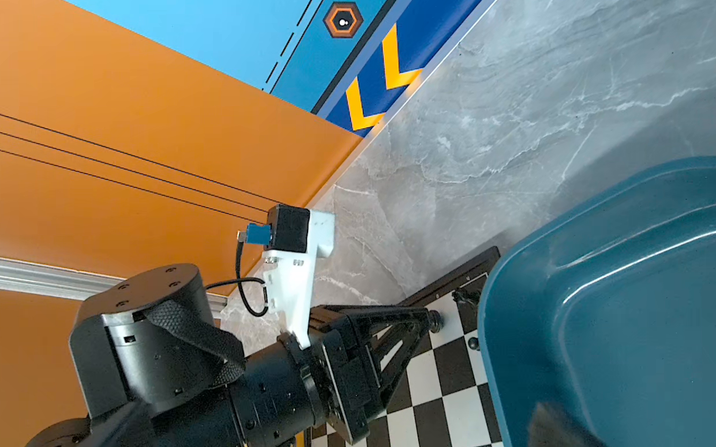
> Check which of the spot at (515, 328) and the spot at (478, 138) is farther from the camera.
The spot at (478, 138)
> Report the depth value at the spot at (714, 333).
About 214 mm
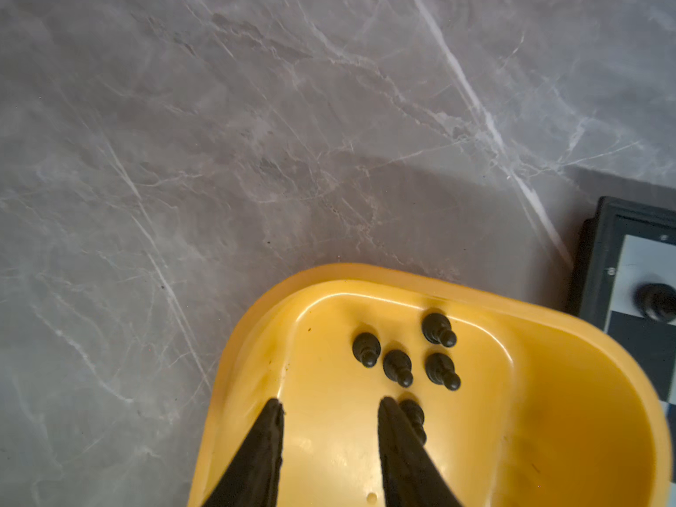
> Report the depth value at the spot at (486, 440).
About 169 mm
